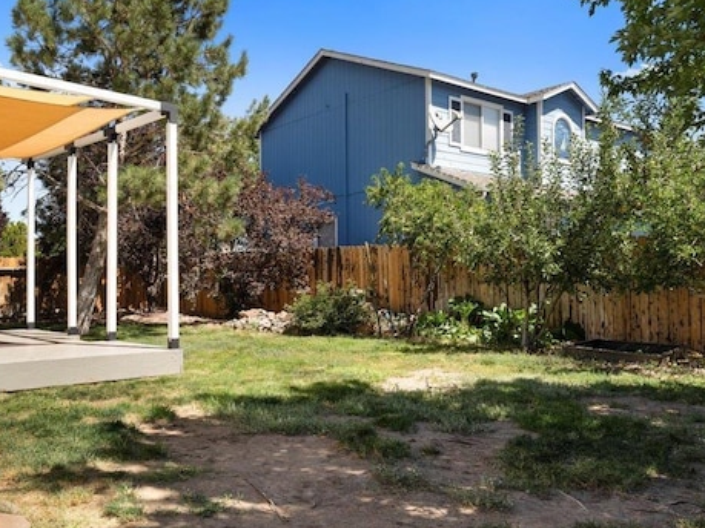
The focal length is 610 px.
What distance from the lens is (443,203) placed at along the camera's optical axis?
1023 centimetres

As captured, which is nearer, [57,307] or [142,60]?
[142,60]

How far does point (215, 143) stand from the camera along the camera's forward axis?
10844mm

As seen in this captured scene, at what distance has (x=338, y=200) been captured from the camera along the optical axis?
17.9 metres

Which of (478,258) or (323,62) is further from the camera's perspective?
(323,62)

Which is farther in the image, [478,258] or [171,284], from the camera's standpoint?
[478,258]

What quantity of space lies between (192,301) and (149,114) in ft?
28.3

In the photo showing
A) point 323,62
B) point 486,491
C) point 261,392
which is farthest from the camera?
point 323,62

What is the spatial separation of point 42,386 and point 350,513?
4323mm

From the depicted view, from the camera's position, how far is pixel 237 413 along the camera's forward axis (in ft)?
16.6

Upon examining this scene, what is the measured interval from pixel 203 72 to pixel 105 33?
175cm

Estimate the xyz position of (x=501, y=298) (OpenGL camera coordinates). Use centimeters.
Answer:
(253, -60, -1075)

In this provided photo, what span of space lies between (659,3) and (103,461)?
177 inches

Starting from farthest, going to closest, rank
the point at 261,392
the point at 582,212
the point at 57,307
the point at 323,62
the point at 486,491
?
1. the point at 323,62
2. the point at 57,307
3. the point at 582,212
4. the point at 261,392
5. the point at 486,491

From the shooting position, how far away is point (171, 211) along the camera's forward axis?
7017 mm

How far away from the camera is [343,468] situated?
3.75 metres

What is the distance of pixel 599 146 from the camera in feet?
28.6

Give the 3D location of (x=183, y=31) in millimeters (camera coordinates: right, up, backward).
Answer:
(-3037, 4174, -10844)

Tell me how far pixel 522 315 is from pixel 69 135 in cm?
700

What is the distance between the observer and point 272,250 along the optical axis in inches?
538

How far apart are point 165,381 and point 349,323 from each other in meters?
5.64

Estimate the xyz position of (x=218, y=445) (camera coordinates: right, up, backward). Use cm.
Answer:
(-93, -127, -419)

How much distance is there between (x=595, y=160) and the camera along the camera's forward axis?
8873mm
